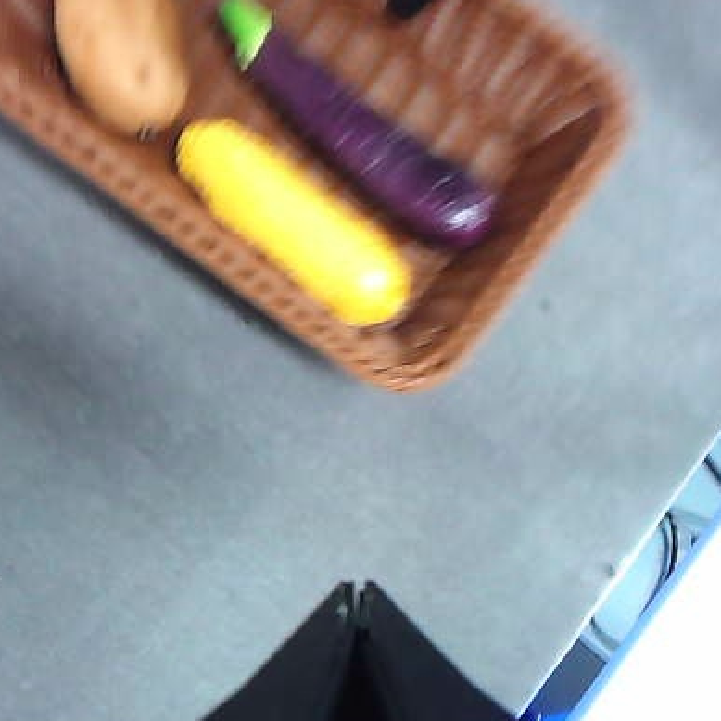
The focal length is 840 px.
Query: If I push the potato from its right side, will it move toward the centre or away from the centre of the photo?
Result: away from the centre
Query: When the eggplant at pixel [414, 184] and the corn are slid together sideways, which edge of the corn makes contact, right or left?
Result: right
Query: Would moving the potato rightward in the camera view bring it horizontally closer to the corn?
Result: yes
